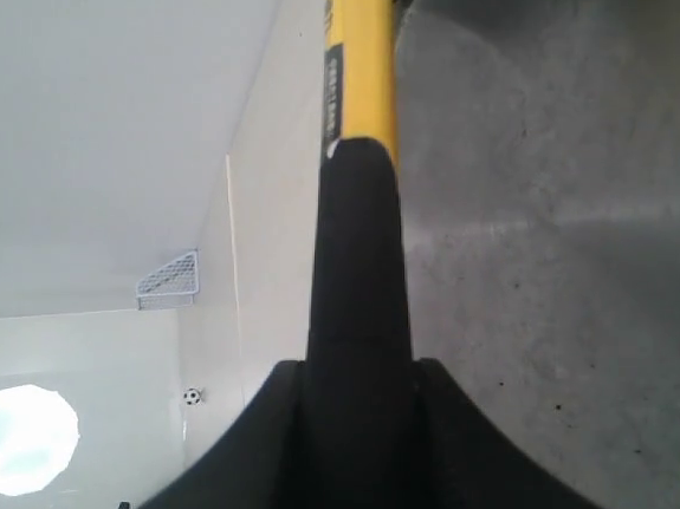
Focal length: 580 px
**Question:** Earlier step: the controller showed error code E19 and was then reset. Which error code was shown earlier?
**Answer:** E19

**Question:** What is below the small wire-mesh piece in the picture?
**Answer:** A small round thing patterned like a soccer ball is below the wire-mesh piece.

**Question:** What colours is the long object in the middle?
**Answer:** The long object in the middle is yellow and black.

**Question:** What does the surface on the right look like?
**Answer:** Smooth grey with dark specks

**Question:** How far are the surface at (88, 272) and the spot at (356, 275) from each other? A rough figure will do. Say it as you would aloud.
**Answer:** one hundred nineteen centimetres

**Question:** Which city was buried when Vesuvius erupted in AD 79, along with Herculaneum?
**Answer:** Pompeii was buried in that eruption.

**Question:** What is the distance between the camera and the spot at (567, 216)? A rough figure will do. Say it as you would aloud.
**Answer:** fifteen centimetres

